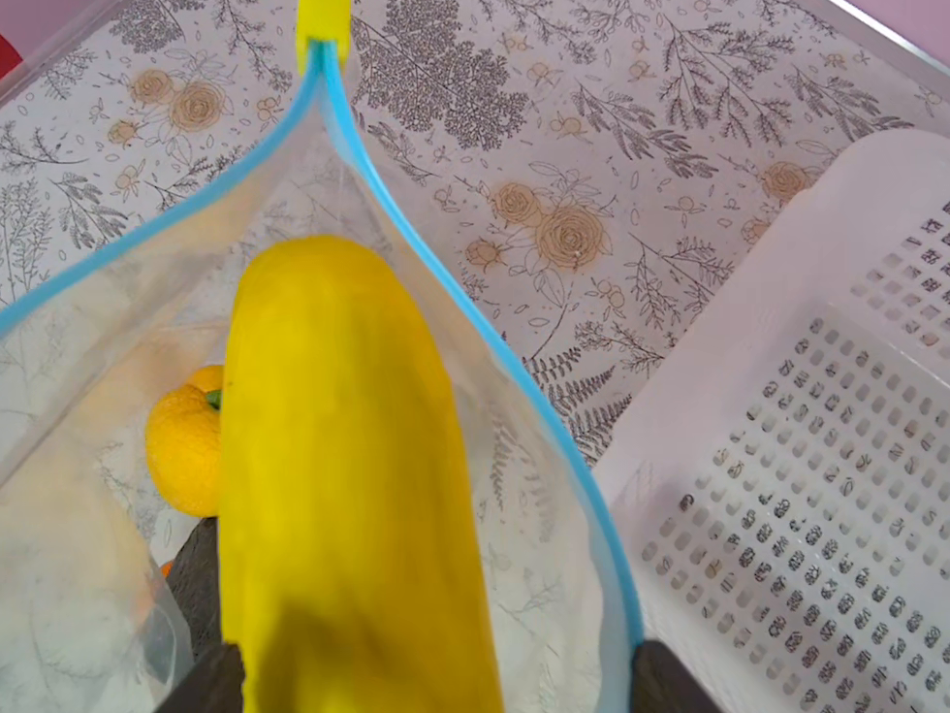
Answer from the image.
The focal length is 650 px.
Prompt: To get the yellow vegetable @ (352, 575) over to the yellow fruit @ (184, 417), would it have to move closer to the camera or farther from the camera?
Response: Farther.

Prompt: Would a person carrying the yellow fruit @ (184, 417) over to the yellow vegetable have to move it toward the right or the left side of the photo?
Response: Right.

